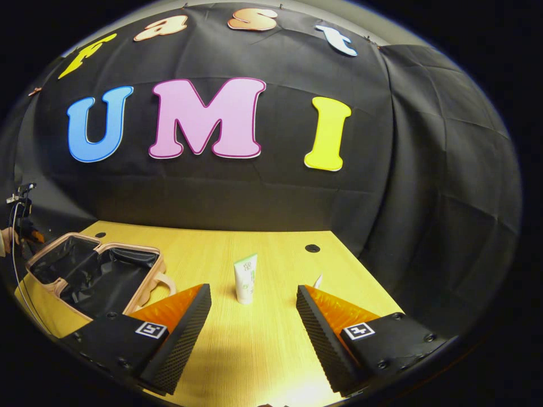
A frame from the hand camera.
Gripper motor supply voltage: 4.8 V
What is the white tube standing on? The white tube is standing on the wooden table.
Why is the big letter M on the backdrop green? It's pink-purple, not green.
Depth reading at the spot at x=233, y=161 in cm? 55.6 centimeters
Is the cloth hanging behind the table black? Yes, it's black.
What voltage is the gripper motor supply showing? The gripper motor supply is showing 4.8 V.
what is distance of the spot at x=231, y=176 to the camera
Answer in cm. 57.7 centimeters
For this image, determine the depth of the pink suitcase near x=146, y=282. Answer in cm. 29.1 centimeters
